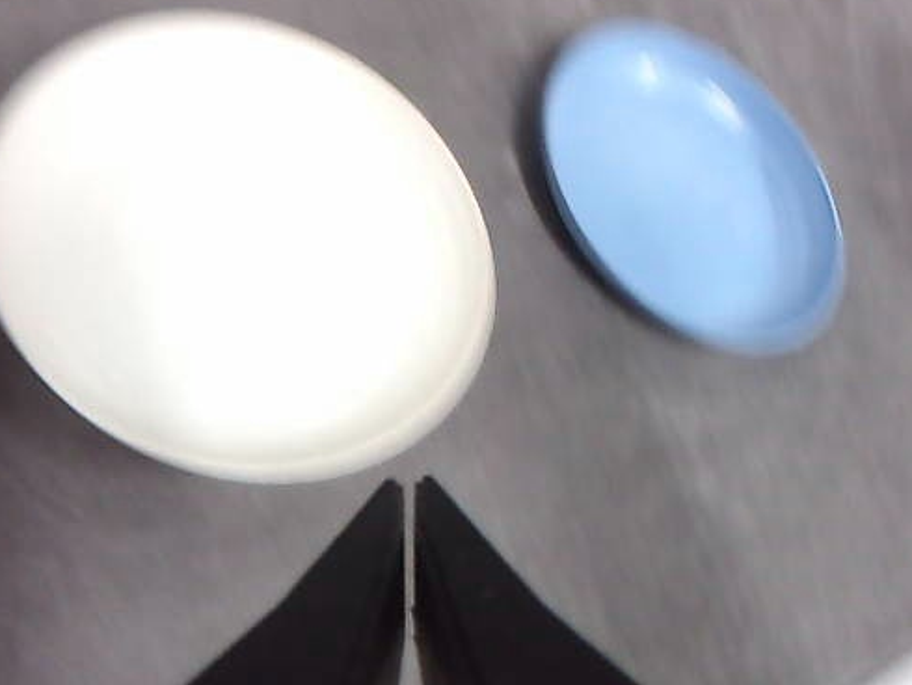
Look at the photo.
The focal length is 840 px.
**Question:** Swinging the camera left or right: which one points it more away from the blue plate at (691, 181)?
**Answer:** left

**Question:** Does the right half of the photo contain more or less of the white plate at (229, 241) than the left half?
**Answer:** less

